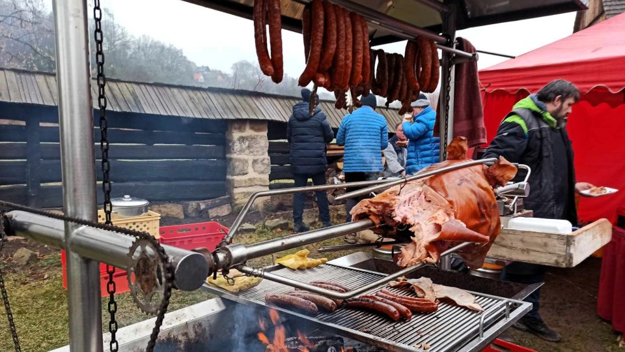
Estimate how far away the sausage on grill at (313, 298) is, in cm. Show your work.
Endpoints: (293, 291), (336, 309)
Physical size ≈ 29.7 cm
Size in pixels = √((336 - 293)² + (309 - 291)²) = 47 px
Focal length ≈ 410 px
Depth = focal length × physical size / size in pixels = 410 × 29.7 / 47 = 259.1 cm
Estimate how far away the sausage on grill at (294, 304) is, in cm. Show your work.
Endpoints: (265, 296), (317, 307)
Physical size ≈ 33.0 cm
Size in pixels = √((317 - 265)² + (307 - 296)²) = 53 px
Depth = focal length × physical size / size in pixels = 410 × 33.0 / 53 = 255.3 cm
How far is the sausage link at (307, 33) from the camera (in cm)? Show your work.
Endpoints: (307, 4), (306, 62)
Physical size ≈ 36.9 cm
Size in pixels = √((307 - 306)² + (62 - 4)²) = 58 px
Depth = focal length × physical size / size in pixels = 410 × 36.9 / 58 = 260.8 cm
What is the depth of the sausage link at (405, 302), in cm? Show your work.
Endpoints: (375, 295), (438, 305)
Physical size ≈ 39.9 cm
Size in pixels = √((438 - 375)² + (305 - 295)²) = 64 px
Depth = focal length × physical size / size in pixels = 410 × 39.9 / 64 = 255.6 cm
